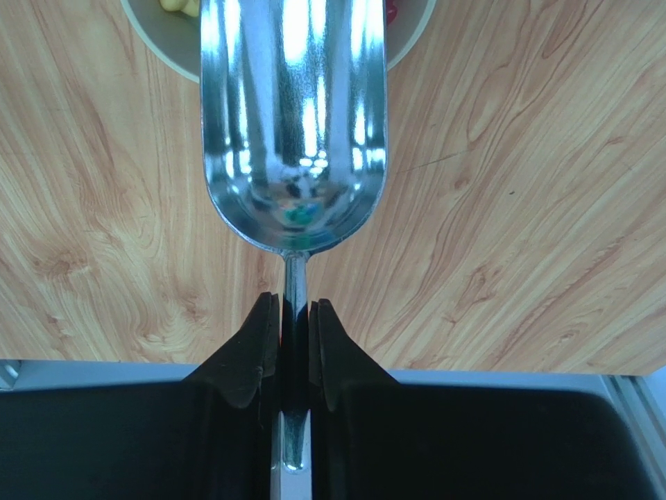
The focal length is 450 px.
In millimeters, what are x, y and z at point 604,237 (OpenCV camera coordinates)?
(190, -9, 326)

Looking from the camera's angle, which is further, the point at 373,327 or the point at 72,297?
the point at 373,327

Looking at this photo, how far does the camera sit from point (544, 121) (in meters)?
0.244

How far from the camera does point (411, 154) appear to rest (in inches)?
9.98

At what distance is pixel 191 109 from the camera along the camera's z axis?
0.717 feet

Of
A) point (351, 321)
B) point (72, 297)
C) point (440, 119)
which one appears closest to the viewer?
point (440, 119)

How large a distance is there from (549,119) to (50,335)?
41.6cm

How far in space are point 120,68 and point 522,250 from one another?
0.922ft

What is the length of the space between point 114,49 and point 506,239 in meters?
0.266

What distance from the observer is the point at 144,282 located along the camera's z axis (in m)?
0.327

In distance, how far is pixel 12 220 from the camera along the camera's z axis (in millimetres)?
267

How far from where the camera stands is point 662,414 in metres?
0.546

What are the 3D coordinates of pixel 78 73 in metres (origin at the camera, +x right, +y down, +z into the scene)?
(-0.119, -0.082, 0.198)

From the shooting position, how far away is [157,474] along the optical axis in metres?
0.030

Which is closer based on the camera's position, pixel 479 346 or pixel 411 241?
pixel 411 241

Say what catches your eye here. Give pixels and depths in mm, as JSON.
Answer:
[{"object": "table", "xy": [508, 208], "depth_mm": 296}, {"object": "scoop", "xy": [295, 114], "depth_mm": 114}]

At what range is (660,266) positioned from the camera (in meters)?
0.360

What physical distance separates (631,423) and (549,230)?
0.389m
